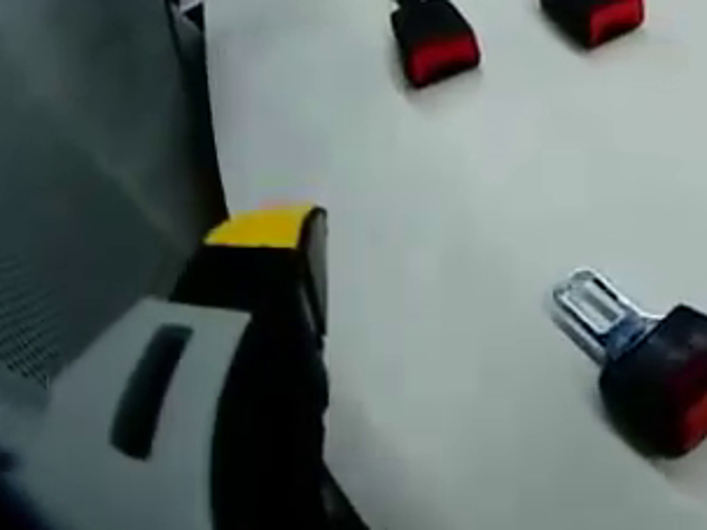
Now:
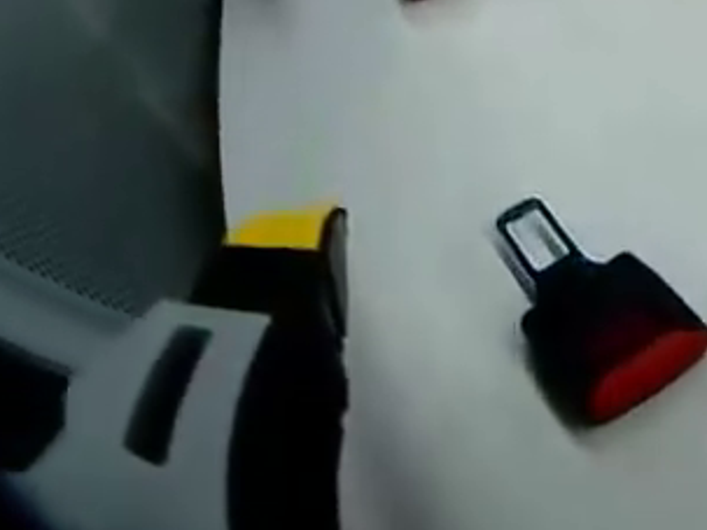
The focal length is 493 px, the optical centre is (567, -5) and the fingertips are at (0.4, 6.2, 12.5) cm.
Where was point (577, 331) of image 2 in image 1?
[651, 379]
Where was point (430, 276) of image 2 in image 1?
[495, 351]
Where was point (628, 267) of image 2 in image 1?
[685, 317]
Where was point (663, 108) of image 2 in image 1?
[677, 175]
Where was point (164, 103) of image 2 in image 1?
[151, 192]
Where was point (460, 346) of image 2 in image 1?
[538, 409]
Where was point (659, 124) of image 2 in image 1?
[676, 190]
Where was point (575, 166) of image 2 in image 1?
[603, 236]
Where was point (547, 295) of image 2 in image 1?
[614, 353]
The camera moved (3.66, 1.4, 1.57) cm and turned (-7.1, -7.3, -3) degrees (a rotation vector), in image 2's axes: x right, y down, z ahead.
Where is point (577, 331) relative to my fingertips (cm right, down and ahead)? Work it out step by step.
Match in image 1: (651, 379)
Lens distortion: too large to triangulate
Depth ≈ 11.7 cm
Right of the camera ≈ 0.3 cm
Down from the camera ≈ 9.6 cm
Offset = (right, down, depth) - fingertips = (0.3, 9.6, 11.7) - (0.4, 6.2, 12.5) = (-0.1, 3.4, -0.8) cm
Between the fingers? no
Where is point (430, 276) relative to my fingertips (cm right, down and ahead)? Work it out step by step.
Match in image 1: (495, 351)
Lens distortion: noticeable, but triangulation still works here
Corrected for the turn = (495, 351) rotated by (7.1, 7.3, 3) degrees = (546, 260)
Shift in x = 546 - 430 = 116 px
Pixels from centre = 546 - 567 = -21 px
Depth = (focal length × move right - pixels from centre × move ahead) / shift = (493 × 3.66 - (-21) × 1.57) / 116 = (1804.38 - (-32.97)) / 116 = 1837.35 / 116 = 15.8 cm
Right of the camera ≈ -5.1 cm
Down from the camera ≈ 10.5 cm
Offset = (right, down, depth) - fingertips = (-5.1, 10.5, 15.8) - (0.4, 6.2, 12.5) = (-5.5, 4.3, 3.3) cm
Between the fingers? no
